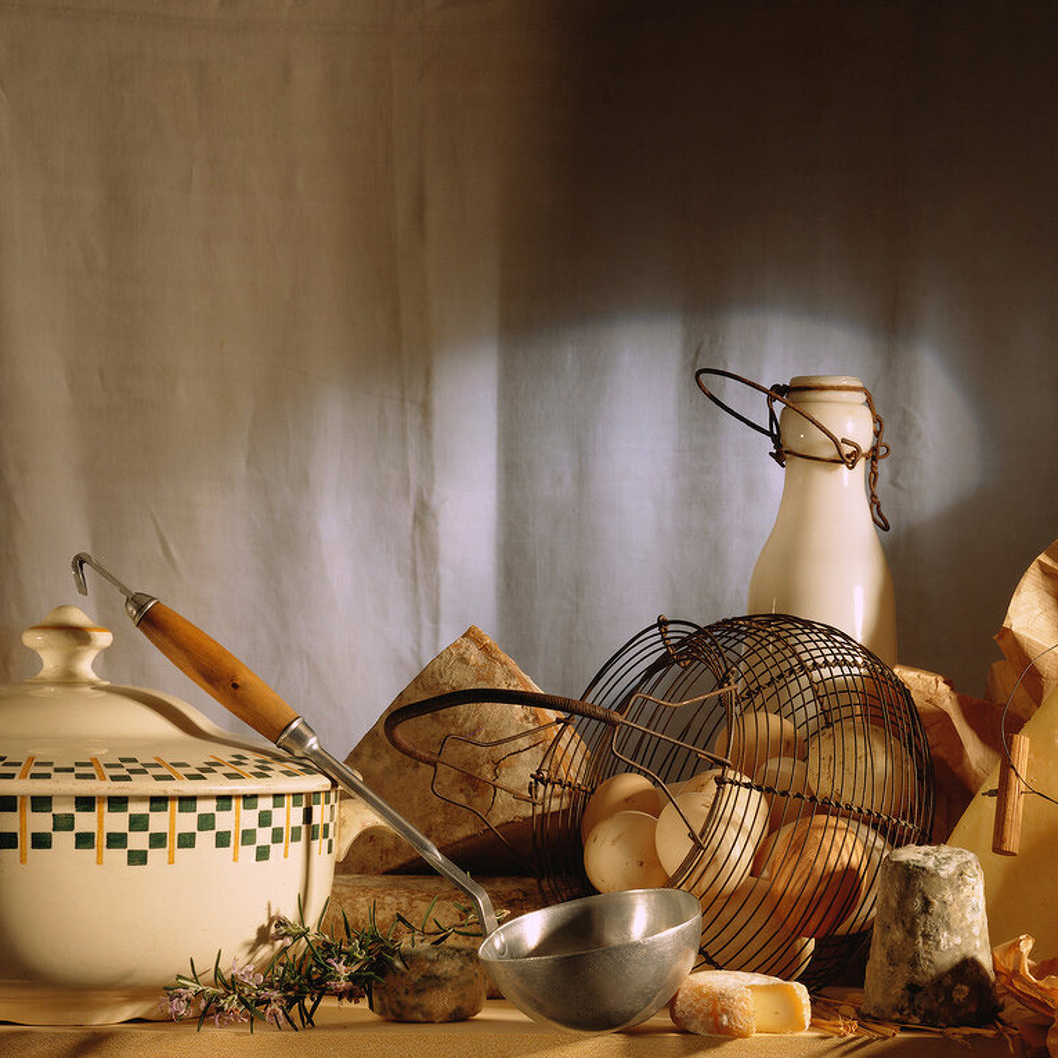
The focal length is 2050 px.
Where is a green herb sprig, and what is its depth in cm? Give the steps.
Location: (302, 971)
Edge pixels: (165, 1013), (463, 921)
Apparent size = √((463 − 165)² + (1013 − 921)²) = 312 px
True size ≈ 15.0 cm
Distance from the camera = focal length × true size / apparent size = 2050 × 15.0 / 312 = 98.6 cm
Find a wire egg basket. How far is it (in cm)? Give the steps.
Location: (733, 779)
Edge pixels: (396, 711), (925, 834)
Apparent size = √((925 − 396)² + (834 − 711)²) = 543 px
True size ≈ 29.2 cm
Distance from the camera = focal length × true size / apparent size = 2050 × 29.2 / 543 = 110.2 cm
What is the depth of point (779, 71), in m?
1.438
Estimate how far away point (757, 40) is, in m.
1.434
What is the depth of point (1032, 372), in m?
1.458
